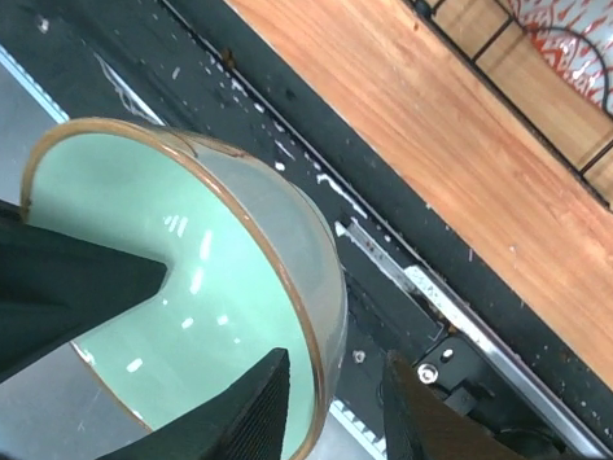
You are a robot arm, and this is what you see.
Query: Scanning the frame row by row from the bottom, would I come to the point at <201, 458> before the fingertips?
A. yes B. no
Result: A
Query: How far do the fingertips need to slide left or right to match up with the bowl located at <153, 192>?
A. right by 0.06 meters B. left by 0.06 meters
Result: B
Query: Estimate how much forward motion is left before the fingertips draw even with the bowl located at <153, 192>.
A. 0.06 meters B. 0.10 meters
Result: A
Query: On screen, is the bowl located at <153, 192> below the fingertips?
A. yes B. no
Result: B
